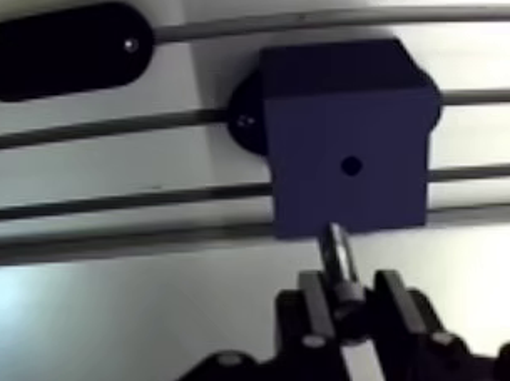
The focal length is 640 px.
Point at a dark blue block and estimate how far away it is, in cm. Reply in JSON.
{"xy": [350, 97], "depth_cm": 27.0}
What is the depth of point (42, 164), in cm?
37.0
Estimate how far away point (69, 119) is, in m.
0.35
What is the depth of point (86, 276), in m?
0.41
